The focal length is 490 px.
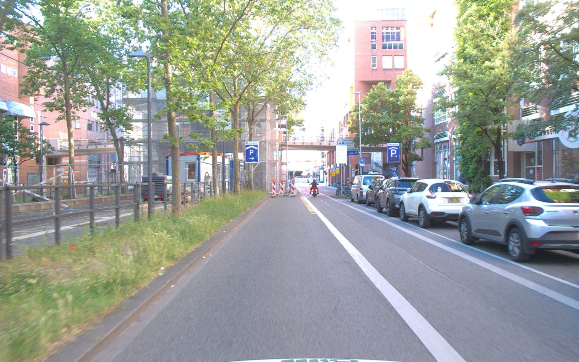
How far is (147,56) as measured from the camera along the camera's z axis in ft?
43.9

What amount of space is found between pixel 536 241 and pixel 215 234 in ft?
24.8

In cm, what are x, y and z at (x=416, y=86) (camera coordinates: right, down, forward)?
(1071, -766, 4283)

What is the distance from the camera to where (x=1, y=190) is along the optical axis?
266 inches

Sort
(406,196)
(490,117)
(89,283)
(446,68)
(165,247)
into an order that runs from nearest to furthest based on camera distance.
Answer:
(89,283) → (165,247) → (406,196) → (490,117) → (446,68)

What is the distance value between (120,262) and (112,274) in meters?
0.80

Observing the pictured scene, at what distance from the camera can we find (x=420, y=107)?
50.1 m

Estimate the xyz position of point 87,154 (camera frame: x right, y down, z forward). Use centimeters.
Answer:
(-2508, -270, 5894)

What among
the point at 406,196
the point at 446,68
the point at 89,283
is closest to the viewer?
the point at 89,283

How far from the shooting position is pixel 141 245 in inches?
352

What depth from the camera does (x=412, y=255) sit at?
1017 centimetres

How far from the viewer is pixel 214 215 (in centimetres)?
1508

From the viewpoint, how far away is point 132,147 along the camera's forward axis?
48.7m

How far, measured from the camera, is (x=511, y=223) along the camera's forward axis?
9.79m

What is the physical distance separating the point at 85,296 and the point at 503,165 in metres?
23.5

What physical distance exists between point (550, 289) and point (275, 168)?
43.0m

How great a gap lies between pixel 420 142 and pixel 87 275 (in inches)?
1488

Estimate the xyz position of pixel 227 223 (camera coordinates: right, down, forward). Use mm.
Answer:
(-2091, 1374, 15274)

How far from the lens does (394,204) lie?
20.7 m

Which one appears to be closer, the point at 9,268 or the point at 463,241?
the point at 9,268

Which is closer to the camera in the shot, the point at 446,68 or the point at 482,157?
the point at 446,68

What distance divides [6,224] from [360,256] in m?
6.31

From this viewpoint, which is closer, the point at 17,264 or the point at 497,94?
the point at 17,264
